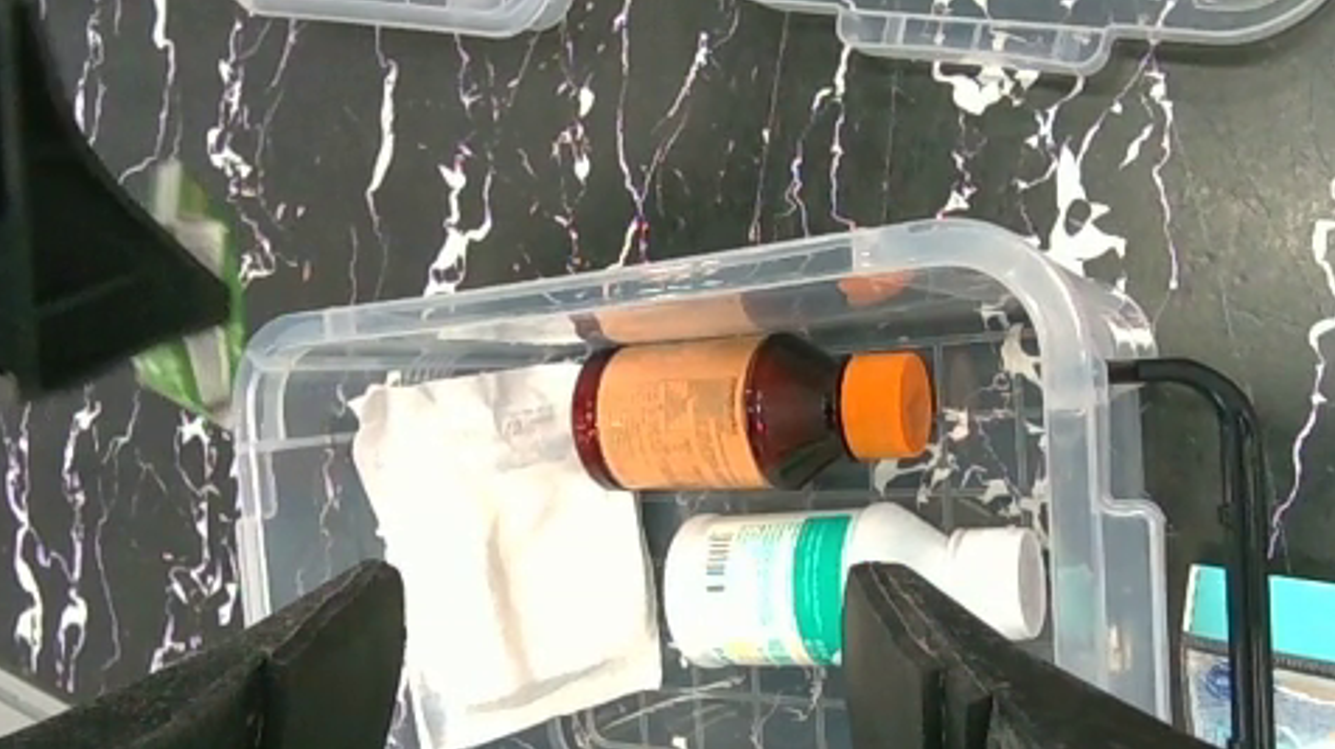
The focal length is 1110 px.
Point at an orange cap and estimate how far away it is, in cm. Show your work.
Pixel: (887, 396)
Edge pixels: (887, 354), (887, 458)
Span in pixels = 458 − 354 = 104 px
Real span ≈ 2.8 cm
Depth = focal length × real span ÷ span in pixels = 1110 × 2.8 ÷ 104 = 29.9 cm
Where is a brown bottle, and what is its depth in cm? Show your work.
Pixel: (755, 410)
Edge pixels: (573, 414), (932, 408)
Span in pixels = √((932 − 573)² + (414 − 408)²) = 359 px
Real span ≈ 10.3 cm
Depth = focal length × real span ÷ span in pixels = 1110 × 10.3 ÷ 359 = 31.8 cm
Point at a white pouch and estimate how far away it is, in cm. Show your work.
Pixel: (531, 626)
Edge pixels: (471, 376), (550, 717)
Span in pixels = √((550 − 471)² + (717 − 376)²) = 350 px
Real span ≈ 10.7 cm
Depth = focal length × real span ÷ span in pixels = 1110 × 10.7 ÷ 350 = 33.9 cm
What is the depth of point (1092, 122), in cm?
29.1
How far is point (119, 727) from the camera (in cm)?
8.5
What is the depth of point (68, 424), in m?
0.539
